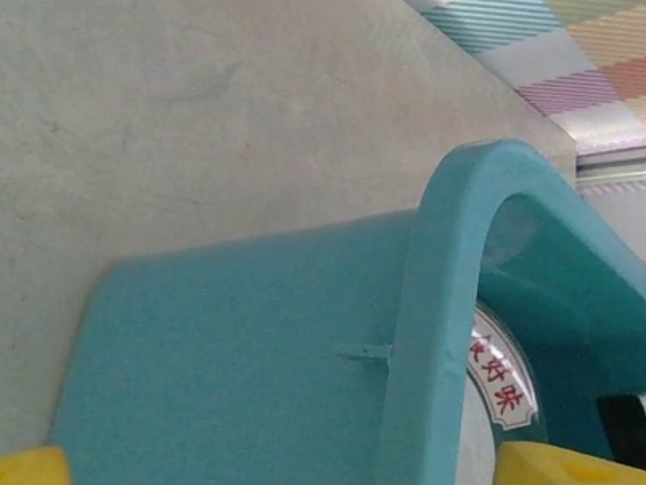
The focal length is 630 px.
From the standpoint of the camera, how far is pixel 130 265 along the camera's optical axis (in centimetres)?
26.1

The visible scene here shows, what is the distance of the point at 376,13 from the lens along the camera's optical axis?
0.455 meters

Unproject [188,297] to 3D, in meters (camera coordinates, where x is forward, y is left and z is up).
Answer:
(0.212, 0.046, -0.019)

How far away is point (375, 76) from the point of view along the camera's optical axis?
450mm

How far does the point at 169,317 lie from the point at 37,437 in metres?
0.086

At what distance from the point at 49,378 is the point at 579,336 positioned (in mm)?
280

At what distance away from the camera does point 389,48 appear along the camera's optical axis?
18.40 inches

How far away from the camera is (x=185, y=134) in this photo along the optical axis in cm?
31.2

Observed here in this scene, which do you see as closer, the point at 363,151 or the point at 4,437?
the point at 4,437

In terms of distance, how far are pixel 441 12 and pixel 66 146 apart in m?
0.357

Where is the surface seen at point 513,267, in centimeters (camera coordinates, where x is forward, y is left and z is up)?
(24.8, -7.3, -1.0)

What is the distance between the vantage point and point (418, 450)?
0.126 metres

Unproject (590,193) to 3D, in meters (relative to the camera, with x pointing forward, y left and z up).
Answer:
(0.848, -0.348, 0.064)

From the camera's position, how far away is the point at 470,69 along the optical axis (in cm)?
57.2

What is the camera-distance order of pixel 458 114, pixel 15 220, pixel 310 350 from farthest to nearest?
1. pixel 458 114
2. pixel 15 220
3. pixel 310 350

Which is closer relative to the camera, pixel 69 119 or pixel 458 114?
pixel 69 119

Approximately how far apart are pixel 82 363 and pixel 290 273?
0.112 metres

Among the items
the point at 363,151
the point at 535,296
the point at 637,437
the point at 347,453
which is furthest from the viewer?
the point at 363,151

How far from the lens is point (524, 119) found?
0.668 meters

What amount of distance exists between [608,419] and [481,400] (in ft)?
0.297

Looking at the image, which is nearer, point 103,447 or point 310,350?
point 310,350

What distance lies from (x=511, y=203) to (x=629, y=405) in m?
0.192

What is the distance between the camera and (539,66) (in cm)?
60.2
